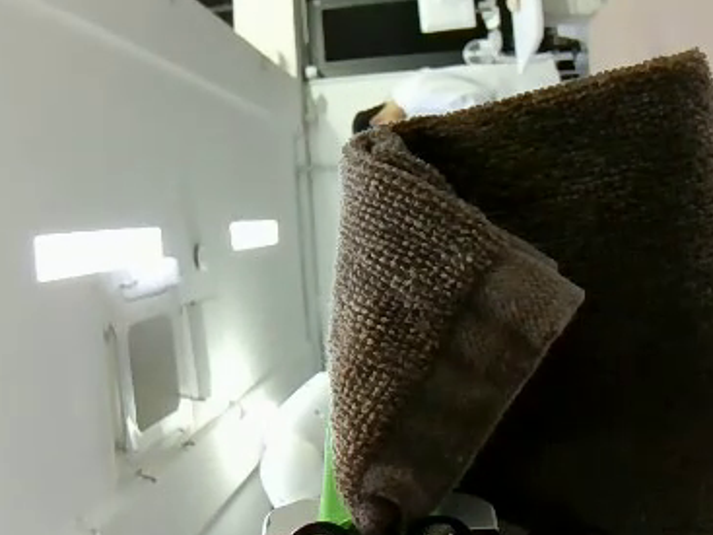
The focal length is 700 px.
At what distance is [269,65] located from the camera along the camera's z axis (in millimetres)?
5375

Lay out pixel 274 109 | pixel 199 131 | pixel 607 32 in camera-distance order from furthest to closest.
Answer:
pixel 274 109 → pixel 199 131 → pixel 607 32

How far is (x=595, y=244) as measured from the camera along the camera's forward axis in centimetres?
11.5

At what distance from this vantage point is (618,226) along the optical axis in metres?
0.12

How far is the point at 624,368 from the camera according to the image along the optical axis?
0.387 ft

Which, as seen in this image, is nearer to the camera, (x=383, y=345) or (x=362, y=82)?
(x=383, y=345)

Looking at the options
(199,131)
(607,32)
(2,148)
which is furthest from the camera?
(199,131)

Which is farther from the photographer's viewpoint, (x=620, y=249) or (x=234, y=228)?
(x=234, y=228)

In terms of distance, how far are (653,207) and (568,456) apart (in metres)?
0.05

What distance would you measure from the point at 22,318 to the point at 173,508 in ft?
4.60

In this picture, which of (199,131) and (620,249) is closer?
(620,249)

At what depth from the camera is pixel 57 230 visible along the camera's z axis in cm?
263.5

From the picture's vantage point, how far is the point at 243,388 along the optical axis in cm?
429.2

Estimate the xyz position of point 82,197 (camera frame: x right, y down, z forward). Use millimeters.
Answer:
(-1148, -288, 2818)

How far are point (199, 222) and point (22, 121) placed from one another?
160.1cm

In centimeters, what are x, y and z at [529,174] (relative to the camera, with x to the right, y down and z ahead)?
(2.9, -1.5, 11.5)

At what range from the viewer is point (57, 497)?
2429 mm

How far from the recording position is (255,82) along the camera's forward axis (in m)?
5.04

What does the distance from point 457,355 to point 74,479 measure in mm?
2818

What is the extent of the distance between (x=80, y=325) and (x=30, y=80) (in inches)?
39.24

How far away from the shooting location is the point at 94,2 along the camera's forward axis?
295.9 centimetres

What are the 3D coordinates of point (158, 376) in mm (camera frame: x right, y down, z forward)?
(-957, 530, 3322)
